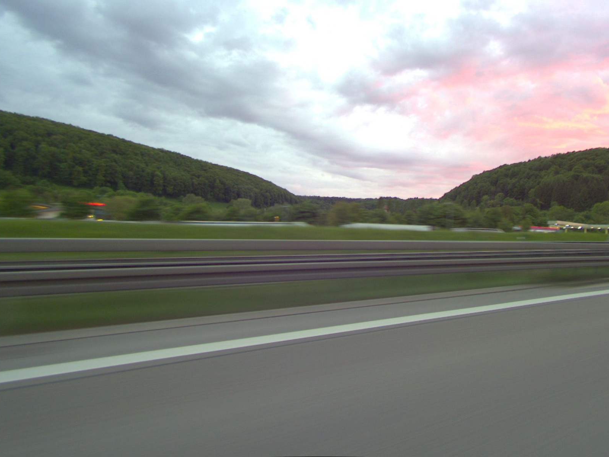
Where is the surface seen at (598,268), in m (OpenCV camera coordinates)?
(11.91, 1.56, 14.64)

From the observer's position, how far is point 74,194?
63793mm

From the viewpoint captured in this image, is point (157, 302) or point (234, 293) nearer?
point (157, 302)

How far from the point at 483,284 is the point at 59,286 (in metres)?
9.13

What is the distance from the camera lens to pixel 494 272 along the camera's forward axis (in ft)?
31.2

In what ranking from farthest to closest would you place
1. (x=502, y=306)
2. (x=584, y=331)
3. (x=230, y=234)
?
1. (x=230, y=234)
2. (x=502, y=306)
3. (x=584, y=331)

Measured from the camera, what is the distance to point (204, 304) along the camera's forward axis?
21.0 feet

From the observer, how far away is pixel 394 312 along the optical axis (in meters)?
6.99

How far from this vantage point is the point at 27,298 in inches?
198

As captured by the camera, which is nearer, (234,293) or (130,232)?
(234,293)

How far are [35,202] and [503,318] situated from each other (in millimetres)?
73126

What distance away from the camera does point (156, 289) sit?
5742mm

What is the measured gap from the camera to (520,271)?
1018 centimetres

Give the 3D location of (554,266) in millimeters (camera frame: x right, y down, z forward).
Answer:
(7511, 1086, 10931)

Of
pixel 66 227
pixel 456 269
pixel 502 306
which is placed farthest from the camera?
pixel 66 227

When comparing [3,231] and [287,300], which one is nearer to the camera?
[287,300]

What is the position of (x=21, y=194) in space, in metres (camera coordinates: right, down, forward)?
(-45.60, -5.33, 62.69)

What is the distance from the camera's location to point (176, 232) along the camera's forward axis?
27.4 metres

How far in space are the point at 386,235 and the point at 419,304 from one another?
29393mm

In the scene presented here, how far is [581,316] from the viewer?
6979 mm

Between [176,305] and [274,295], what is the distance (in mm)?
1909

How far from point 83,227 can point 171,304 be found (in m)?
22.3

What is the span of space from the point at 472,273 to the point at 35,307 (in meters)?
8.87
